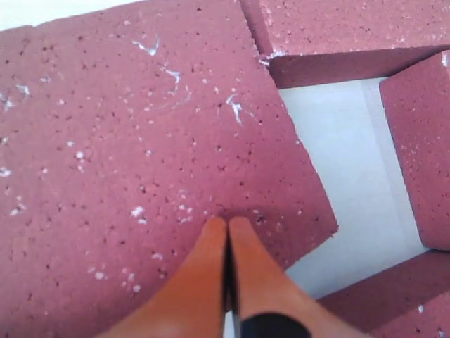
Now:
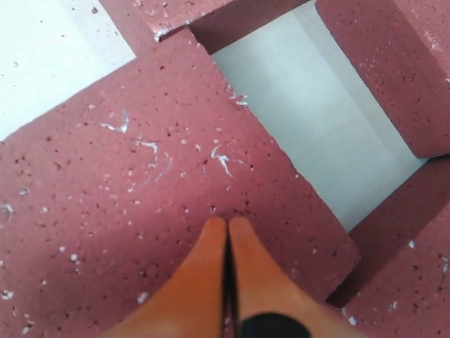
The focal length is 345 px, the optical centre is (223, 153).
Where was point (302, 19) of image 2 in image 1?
[366, 91]
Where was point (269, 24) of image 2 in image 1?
[339, 84]
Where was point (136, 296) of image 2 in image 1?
hidden
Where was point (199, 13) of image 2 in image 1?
[313, 51]
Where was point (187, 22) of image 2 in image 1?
[301, 53]
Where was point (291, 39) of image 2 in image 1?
[353, 103]
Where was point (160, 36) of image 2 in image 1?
[277, 55]
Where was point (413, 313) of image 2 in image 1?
out of view
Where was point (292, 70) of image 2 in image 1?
[346, 129]
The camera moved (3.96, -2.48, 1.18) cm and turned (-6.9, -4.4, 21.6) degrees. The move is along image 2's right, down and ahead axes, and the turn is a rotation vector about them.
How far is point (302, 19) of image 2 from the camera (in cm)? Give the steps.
Same point in image 1: (366, 91)
Lens distortion: small
With the camera's turn undone = (366, 91) rotated by (6.9, 4.4, -21.6) degrees = (360, -13)
Disparity in x = 360 − 302 = 58 px
Pixels from centre = 360 − 223 = 137 px
Depth = (focal length × move right − pixels from centre × move ahead) ÷ disparity = (345 × 3.96 − 137 × 1.18) ÷ 58 = (1366.2 − 161.66) ÷ 58 = 1204.54 ÷ 58 = 20.8 cm
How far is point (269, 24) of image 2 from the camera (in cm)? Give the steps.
Same point in image 1: (339, 84)
Lens distortion: small
With the camera's turn undone = (339, 84) rotated by (6.9, 4.4, -21.6) degrees = (330, -8)
Disparity in x = 330 − 269 = 61 px
Pixels from centre = 330 − 223 = 107 px
Depth = (focal length × move right − pixels from centre × move ahead) ÷ disparity = (345 × 3.96 − 107 × 1.18) ÷ 61 = (1366.2 − 126.26) ÷ 61 = 1239.94 ÷ 61 = 20.3 cm
